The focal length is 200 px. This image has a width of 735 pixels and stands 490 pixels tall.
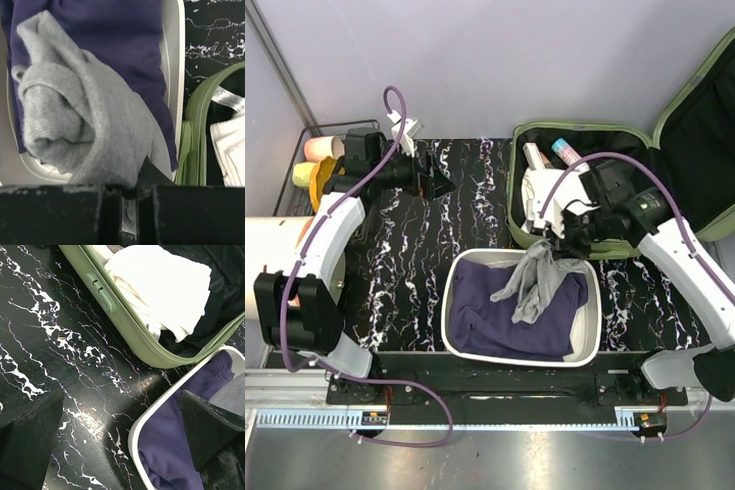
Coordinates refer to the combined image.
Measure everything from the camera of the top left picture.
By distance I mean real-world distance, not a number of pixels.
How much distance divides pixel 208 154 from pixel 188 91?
0.13m

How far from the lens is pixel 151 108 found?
313 millimetres

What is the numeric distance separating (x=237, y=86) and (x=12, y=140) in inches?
15.15

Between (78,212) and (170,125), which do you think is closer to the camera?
(78,212)

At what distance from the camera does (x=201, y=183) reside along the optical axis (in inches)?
10.70

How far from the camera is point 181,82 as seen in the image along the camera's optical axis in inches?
11.54

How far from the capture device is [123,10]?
0.27 m

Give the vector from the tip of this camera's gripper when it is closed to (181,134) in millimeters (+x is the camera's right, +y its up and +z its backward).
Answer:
(84, 2, -155)

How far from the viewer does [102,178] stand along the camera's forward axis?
0.269 ft

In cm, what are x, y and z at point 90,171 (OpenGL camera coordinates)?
(-1.2, -1.8, -7.5)

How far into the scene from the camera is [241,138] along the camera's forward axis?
304 mm

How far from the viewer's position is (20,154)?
1.139 feet

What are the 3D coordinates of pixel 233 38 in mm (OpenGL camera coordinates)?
(213, 162, -372)

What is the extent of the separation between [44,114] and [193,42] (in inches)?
14.42

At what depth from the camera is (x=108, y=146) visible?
78 mm

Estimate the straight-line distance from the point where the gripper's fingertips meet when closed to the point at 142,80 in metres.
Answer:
0.21

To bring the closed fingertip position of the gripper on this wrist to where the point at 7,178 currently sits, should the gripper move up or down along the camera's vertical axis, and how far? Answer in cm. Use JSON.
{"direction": "down", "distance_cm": 6.4}

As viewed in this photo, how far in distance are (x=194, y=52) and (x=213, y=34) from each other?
5.1cm

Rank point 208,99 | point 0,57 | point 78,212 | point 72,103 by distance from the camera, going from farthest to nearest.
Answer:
1. point 0,57
2. point 208,99
3. point 72,103
4. point 78,212

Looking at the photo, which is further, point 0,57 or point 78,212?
point 0,57

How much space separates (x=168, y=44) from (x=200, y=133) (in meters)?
0.15

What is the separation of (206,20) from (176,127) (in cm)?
22.6

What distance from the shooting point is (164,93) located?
330 millimetres

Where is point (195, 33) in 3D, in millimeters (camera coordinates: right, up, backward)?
(138, 168, -368)

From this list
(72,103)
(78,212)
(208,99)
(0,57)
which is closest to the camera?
(78,212)

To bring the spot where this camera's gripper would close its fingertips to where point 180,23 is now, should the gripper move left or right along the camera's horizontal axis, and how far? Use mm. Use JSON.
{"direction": "right", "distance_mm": 77}

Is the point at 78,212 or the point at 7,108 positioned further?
the point at 7,108
